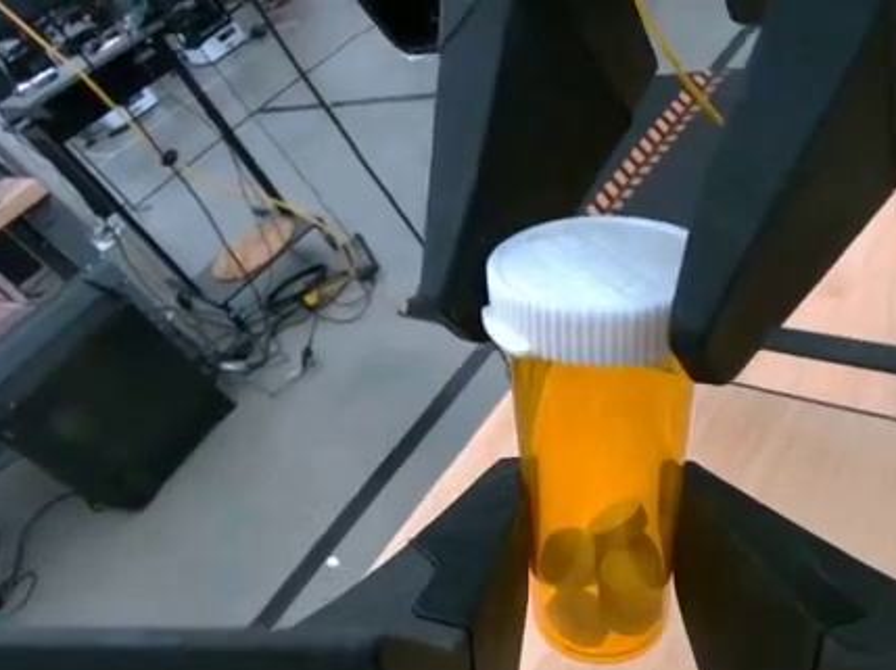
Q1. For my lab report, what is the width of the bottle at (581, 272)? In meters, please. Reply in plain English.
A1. The real width of the bottle at (581, 272) is roughly 0.020 m.

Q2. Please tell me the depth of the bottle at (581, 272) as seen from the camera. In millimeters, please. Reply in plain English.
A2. Along the camera's viewing axis, the bottle at (581, 272) is 72 mm out.

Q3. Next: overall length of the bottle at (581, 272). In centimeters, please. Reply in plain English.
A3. The overall length of the bottle at (581, 272) works out to 6.1 cm.

